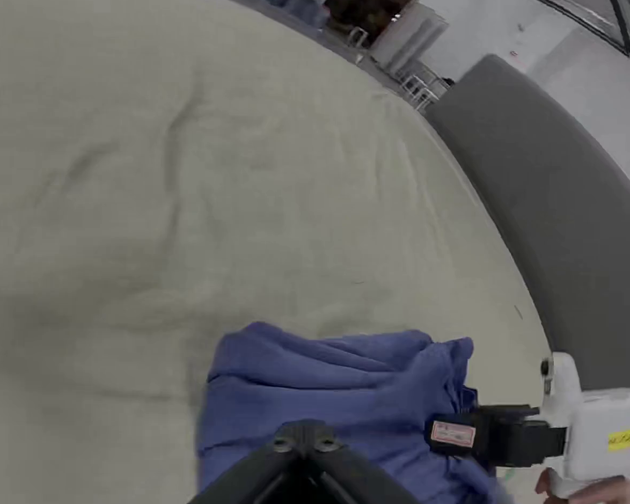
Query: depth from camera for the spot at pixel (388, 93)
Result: The spot at pixel (388, 93) sits about 120.5 centimeters away.
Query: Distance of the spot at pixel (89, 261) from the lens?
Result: Roughly 17.4 centimeters from the viewpoint.
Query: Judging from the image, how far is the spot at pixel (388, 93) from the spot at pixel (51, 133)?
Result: roughly 128.3 centimeters
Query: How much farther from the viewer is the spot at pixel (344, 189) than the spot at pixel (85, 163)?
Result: Around 22.1 centimeters deeper.
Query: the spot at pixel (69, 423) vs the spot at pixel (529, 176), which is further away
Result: The spot at pixel (529, 176) is farther.
